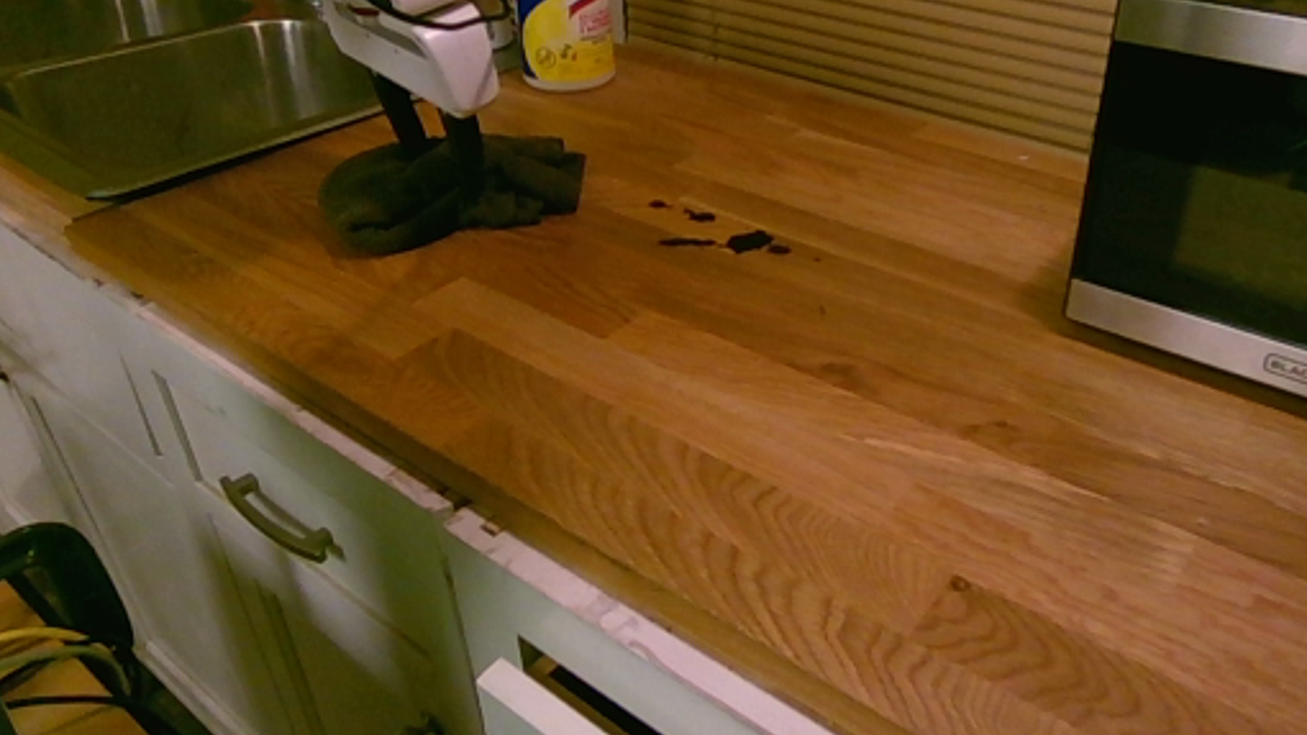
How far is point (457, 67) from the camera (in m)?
0.714
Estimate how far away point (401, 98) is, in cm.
84.4
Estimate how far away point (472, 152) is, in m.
0.802
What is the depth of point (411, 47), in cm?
73.8
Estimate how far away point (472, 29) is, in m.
0.715
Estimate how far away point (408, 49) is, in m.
0.740
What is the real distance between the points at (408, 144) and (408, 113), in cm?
2.7
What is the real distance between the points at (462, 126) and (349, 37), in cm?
12.9
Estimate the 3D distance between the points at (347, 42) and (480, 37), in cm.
17.0
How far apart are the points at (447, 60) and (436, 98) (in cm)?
4.4
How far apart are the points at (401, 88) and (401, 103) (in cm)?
1.3
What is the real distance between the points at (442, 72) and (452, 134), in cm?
7.8
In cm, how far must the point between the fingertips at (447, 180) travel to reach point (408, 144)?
4.7
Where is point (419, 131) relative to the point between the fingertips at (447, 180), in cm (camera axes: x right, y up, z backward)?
-2.7, 4.2, -0.8
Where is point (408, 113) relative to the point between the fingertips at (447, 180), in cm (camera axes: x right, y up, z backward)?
-3.1, 5.6, 0.5
